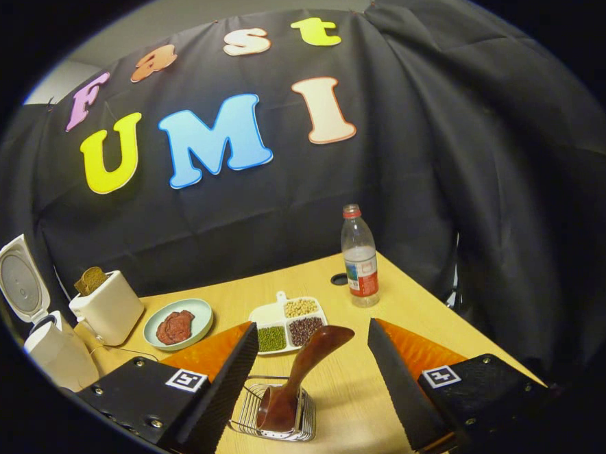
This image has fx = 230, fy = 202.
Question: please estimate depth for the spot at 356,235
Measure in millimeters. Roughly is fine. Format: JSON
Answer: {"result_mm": 367}

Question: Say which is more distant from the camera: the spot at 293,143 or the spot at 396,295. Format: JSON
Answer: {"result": "spot at 293,143"}

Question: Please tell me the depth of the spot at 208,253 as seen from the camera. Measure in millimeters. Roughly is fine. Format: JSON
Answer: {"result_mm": 711}

